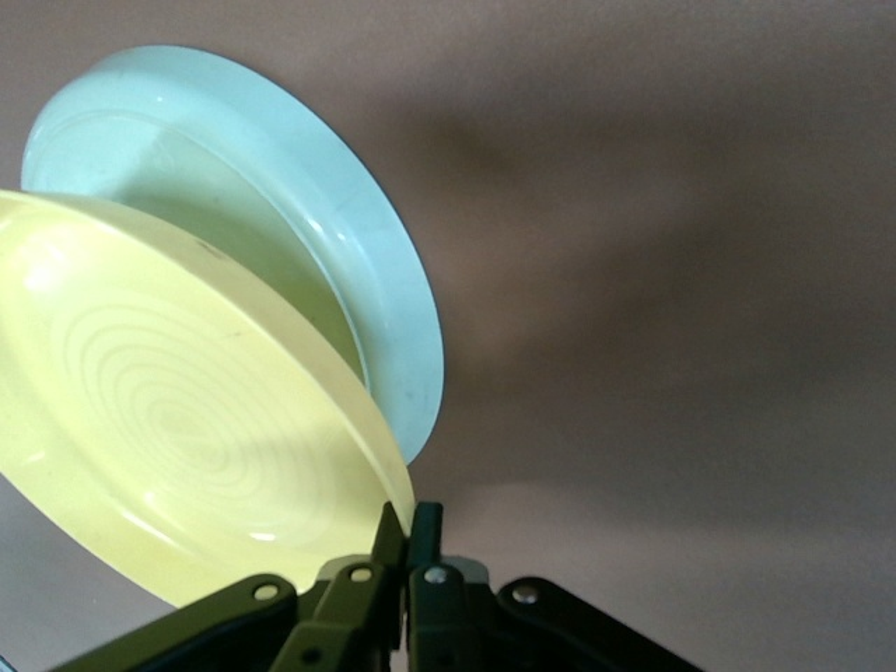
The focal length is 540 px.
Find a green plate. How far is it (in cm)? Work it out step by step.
Pixel: (338, 238)
Opposite edges: (74, 82), (442, 345)
Apparent size = √((442 − 74)² + (345 − 82)²) = 452 px
Physical size ≈ 13.7 cm
Distance = focal length × physical size / apparent size = 540 × 13.7 / 452 = 16.4 cm
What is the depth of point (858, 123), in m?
0.107
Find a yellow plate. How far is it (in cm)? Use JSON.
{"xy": [170, 436], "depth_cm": 18.1}
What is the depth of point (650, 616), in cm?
19.8
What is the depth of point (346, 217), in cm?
15.4
